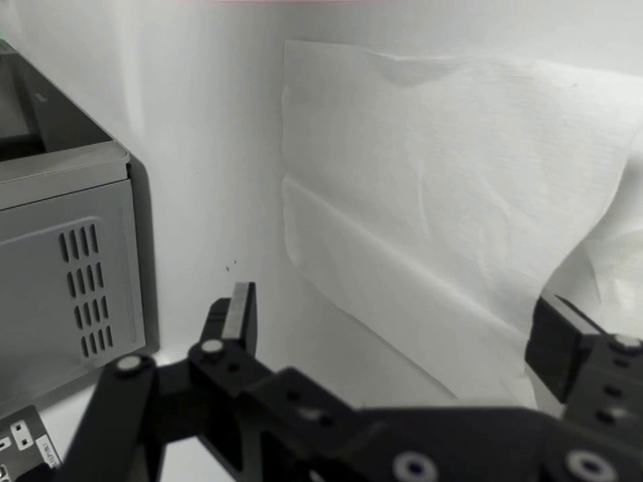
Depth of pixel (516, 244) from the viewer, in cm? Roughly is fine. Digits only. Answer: 20
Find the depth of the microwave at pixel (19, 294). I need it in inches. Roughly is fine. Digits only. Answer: 17
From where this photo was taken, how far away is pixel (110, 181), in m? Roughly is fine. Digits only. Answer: 0.45
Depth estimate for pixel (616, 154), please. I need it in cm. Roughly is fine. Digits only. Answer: 16
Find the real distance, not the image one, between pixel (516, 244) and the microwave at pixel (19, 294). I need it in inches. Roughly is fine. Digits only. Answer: 18
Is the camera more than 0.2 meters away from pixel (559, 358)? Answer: No.
